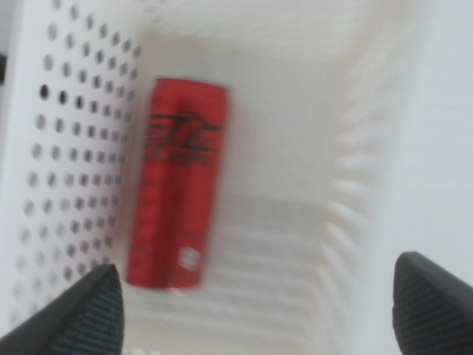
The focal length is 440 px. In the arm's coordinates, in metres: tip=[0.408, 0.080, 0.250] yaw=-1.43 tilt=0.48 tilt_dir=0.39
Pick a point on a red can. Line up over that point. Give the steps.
Red can: pixel (174, 187)
Going straight down, the gripper lands at: (295, 238)
Gap right in the image ≈ -0.067 m
Gap up in the image ≈ 0.037 m
Image right, in the arm's axes = (cos(yaw), sin(yaw)) = (cos(-1.43), sin(-1.43)) = (0.140, -0.990)
Image up, in the arm's axes = (-sin(yaw), cos(yaw)) = (0.990, 0.140)
Move = gap right · image right + gap up · image up = -0.067 · (0.140, -0.990) + 0.037 · (0.990, 0.140) = (0.027, 0.072) m
New position = tip + move = (0.408, 0.080) + (0.027, 0.072) = (0.435, 0.152) m
Distance to move = √(0.027² + 0.072²) = 0.077 m
Lined up already (within 0.02 m)? 0.077 ≥ 0.02, so no
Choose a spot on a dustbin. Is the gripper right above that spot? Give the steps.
Dustbin: pixel (41, 148)
Going straight down, the gripper lands at: (295, 238)
Gap right in the image ≈ -0.123 m
Gap up in the image ≈ 0.058 m
Image right, in the arm's axes = (cos(yaw), sin(yaw)) = (cos(-1.43), sin(-1.43)) = (0.140, -0.990)
Image up, in the arm's axes = (-sin(yaw), cos(yaw)) = (0.990, 0.140)
Move = gap right · image right + gap up · image up = -0.123 · (0.140, -0.990) + 0.058 · (0.990, 0.140) = (0.040, 0.130) m
New position = tip + move = (0.408, 0.080) + (0.040, 0.130) = (0.448, 0.210) m
Distance to move = √(0.040² + 0.130²) = 0.136 m
Lined up (within 0.02 m)? 0.136 ≥ 0.02, so no
